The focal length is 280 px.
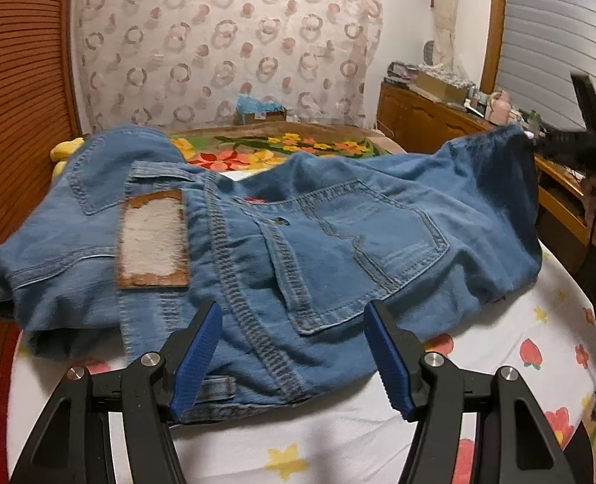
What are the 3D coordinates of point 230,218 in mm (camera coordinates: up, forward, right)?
(17, 191, -48)

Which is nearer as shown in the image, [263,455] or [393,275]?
[263,455]

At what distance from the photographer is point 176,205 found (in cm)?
18.0

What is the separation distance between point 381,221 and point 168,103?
1.911 metres

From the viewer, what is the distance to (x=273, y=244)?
18.9cm

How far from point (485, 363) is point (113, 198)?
1.177 feet

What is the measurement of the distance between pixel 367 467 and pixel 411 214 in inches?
8.09

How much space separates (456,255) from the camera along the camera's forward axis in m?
0.195

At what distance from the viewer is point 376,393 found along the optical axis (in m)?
0.156

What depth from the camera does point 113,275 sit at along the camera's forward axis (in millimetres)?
155

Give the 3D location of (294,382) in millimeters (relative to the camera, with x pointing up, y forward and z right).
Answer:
(-79, 141, -2)

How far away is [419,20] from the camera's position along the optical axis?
1.563m

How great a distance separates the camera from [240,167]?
0.963 metres

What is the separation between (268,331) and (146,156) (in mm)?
239

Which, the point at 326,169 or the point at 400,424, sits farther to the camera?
the point at 326,169

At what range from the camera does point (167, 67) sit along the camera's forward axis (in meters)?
1.427

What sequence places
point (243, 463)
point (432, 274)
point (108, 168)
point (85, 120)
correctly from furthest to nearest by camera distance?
point (85, 120), point (108, 168), point (432, 274), point (243, 463)

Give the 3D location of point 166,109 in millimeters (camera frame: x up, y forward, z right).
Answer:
(923, 1611, -917)

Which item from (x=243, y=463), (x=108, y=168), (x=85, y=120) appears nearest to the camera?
(x=243, y=463)

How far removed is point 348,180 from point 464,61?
2095mm

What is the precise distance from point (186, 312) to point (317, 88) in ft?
6.699

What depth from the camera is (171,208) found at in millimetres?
178

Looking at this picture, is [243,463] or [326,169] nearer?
[243,463]
